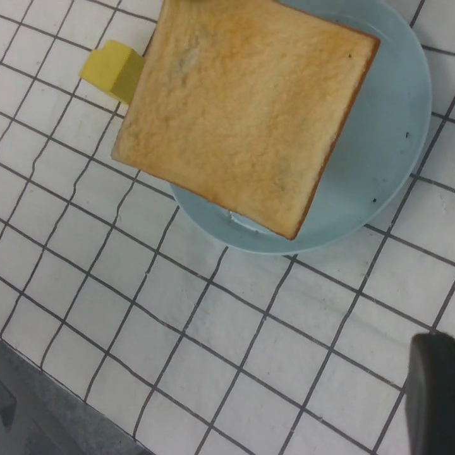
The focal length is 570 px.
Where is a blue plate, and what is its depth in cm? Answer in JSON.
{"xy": [379, 146], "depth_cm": 36.3}
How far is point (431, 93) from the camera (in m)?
0.338
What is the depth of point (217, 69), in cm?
34.0
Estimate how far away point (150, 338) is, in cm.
39.8
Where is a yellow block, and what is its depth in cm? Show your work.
Pixel: (112, 67)
Edge pixels: (103, 90), (127, 46)
Apparent span = √((127 − 103)² + (90 − 46)²) = 50 px
Actual span ≈ 3.7 cm
Distance from the camera = focal length × actual span / apparent span = 570 × 3.7 / 50 = 42.2 cm
